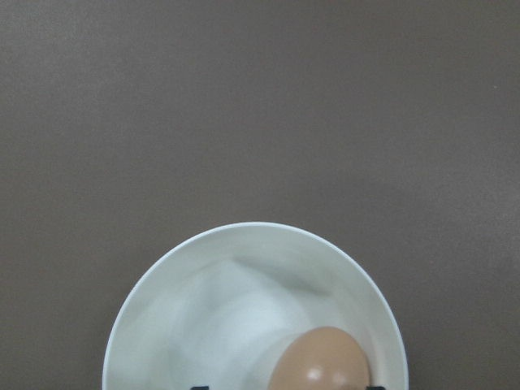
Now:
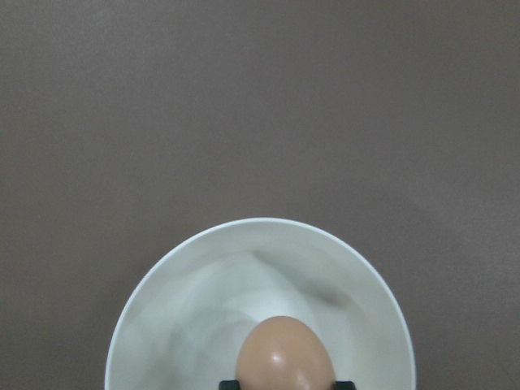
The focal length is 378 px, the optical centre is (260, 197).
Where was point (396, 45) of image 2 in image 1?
[342, 36]
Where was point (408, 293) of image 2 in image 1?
[392, 274]
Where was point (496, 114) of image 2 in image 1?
[450, 86]
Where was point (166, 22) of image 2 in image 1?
[116, 52]
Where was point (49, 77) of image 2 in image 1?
[11, 124]
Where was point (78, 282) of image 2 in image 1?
[69, 317]
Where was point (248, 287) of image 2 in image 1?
[235, 294]
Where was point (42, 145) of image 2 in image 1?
[14, 191]
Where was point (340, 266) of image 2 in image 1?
[317, 259]
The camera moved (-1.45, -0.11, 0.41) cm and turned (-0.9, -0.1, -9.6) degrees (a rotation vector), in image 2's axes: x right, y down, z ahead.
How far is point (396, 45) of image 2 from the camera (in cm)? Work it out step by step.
In image 1: (342, 36)
Lens distortion: small
Without the rotation = (342, 36) rotated by (0.9, 0.1, 9.6) degrees = (370, 45)
Disparity in x = 370 - 396 = -26 px
Pixels from centre = 370 - 260 = 110 px
Depth = (focal length × move right - pixels from centre × move ahead) / disparity = (378 × (-1.45) - 110 × 0.41) / (-26) = (-548.1 - 45.1) / (-26) = -593.2 / (-26) = 22.8 cm
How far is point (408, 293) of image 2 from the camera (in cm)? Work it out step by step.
In image 1: (392, 274)
Lens distortion: small
Without the rotation = (392, 274) rotated by (0.9, 0.1, 9.6) degrees = (378, 289)
Disparity in x = 378 - 408 = -30 px
Pixels from centre = 378 - 260 = 118 px
Depth = (focal length × move right - pixels from centre × move ahead) / disparity = (378 × (-1.45) - 118 × 0.41) / (-30) = (-548.1 - 48.38) / (-30) = -596.48 / (-30) = 19.9 cm
